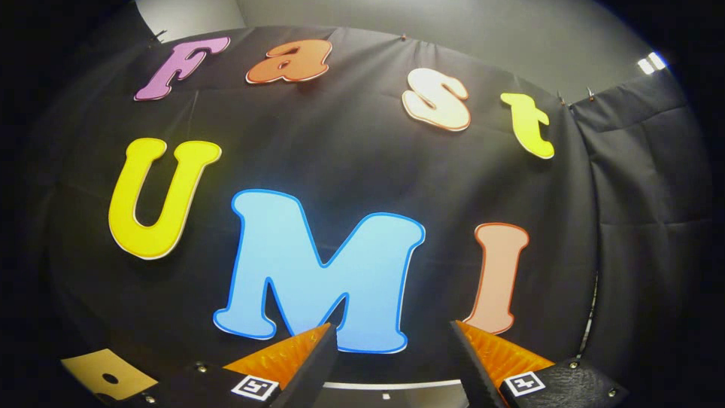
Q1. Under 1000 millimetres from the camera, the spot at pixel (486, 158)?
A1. Yes.

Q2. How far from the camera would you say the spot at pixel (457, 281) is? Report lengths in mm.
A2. Approx. 403 millimetres.

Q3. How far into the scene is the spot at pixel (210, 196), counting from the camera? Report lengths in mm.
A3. Approx. 381 millimetres.

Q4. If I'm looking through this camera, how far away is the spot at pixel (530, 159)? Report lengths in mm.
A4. Approx. 502 millimetres.

